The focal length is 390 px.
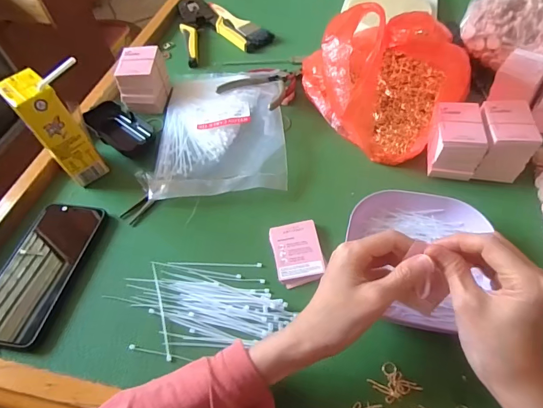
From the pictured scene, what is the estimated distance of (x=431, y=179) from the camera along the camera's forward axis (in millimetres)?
461

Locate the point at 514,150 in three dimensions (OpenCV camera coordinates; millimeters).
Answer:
(263, -59, 403)

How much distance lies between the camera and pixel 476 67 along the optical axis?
1.786 feet

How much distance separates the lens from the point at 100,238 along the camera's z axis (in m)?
0.443

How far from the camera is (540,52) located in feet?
1.543

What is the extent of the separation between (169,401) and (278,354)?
81 millimetres

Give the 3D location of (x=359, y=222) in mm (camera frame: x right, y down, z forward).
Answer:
(97, 19, 418)

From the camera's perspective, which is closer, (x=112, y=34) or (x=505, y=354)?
(x=505, y=354)

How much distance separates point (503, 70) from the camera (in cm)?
45.9

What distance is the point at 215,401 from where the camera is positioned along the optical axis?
28.0 cm

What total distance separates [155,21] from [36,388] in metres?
0.587

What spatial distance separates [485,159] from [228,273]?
1.004 ft

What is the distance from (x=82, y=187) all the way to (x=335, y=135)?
32.2 cm

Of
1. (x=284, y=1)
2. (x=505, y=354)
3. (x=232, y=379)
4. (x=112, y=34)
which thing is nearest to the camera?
(x=505, y=354)

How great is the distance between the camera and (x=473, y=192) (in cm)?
44.0

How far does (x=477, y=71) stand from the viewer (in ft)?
1.785

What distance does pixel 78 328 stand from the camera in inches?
15.37

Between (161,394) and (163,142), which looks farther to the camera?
(163,142)

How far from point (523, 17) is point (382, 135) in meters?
0.255

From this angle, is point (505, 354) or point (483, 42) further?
point (483, 42)

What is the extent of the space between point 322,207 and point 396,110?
17.9 centimetres

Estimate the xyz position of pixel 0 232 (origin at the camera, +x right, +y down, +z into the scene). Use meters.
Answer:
(-0.294, 0.030, 0.448)

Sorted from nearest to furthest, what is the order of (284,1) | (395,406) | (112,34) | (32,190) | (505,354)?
(505,354), (395,406), (32,190), (284,1), (112,34)
